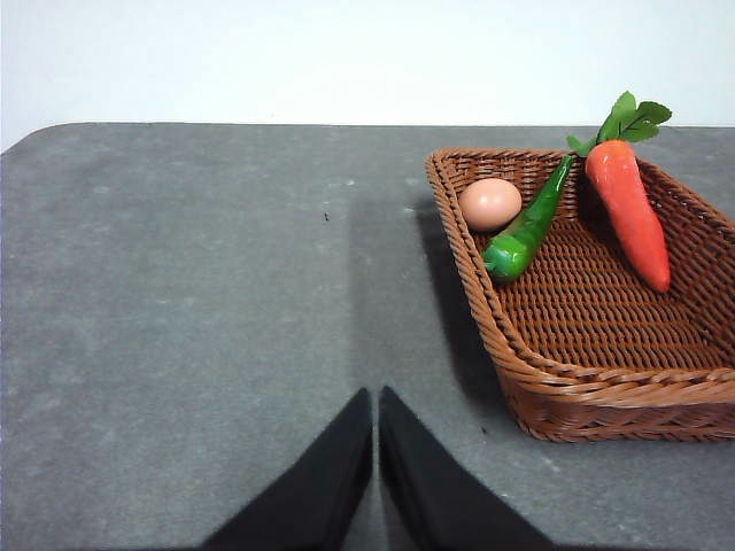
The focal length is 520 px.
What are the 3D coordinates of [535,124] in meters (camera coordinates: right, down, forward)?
(0.231, -0.220, 0.758)

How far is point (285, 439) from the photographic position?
0.879 feet

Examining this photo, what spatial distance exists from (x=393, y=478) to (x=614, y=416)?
0.604 feet

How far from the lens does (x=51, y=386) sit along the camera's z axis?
11.49 inches

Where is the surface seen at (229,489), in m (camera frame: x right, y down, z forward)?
(-0.068, 0.099, 0.242)

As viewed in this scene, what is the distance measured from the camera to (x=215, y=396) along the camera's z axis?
291mm

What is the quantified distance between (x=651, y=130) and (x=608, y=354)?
23.3 cm

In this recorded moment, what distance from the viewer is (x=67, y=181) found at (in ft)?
1.739

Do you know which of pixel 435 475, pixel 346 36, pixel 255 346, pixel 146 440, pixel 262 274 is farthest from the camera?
pixel 346 36

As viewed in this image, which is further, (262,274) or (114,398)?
(262,274)

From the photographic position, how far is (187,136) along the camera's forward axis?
66.4cm

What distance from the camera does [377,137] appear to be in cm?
69.2

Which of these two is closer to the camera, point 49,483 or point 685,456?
point 49,483

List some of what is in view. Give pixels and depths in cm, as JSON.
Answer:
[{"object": "basket", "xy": [596, 346], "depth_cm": 32.4}, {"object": "carrot", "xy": [629, 212], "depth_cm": 40.3}, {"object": "small peach-coloured egg", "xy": [489, 202], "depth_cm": 42.4}, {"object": "green pepper", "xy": [523, 229], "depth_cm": 38.9}]

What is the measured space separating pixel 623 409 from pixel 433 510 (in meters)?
0.198

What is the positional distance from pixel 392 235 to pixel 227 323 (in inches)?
6.80

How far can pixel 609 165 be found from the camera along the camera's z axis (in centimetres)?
42.4

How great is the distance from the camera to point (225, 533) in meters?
0.069
